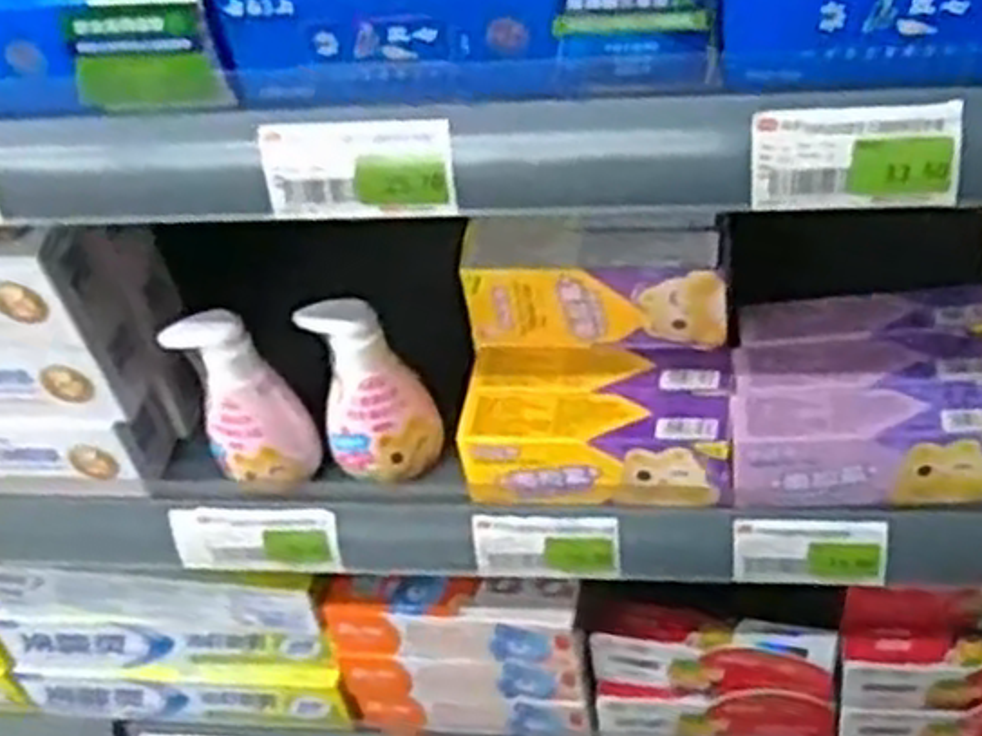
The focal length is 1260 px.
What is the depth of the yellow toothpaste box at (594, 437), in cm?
67.7
